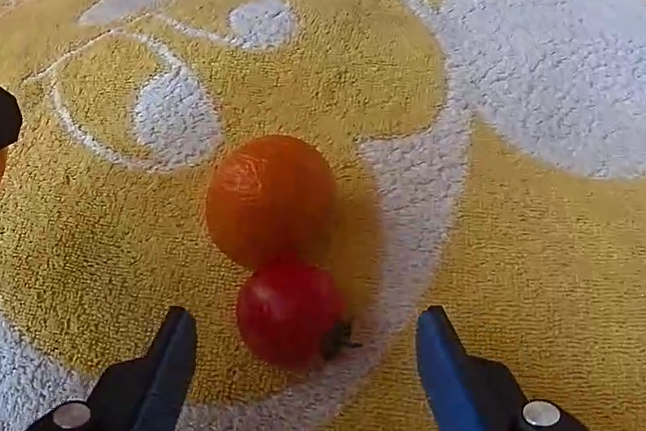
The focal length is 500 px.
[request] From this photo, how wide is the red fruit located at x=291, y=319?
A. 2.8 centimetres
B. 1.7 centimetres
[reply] A.
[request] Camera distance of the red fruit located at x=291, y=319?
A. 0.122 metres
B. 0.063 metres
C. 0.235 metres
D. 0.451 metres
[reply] A.
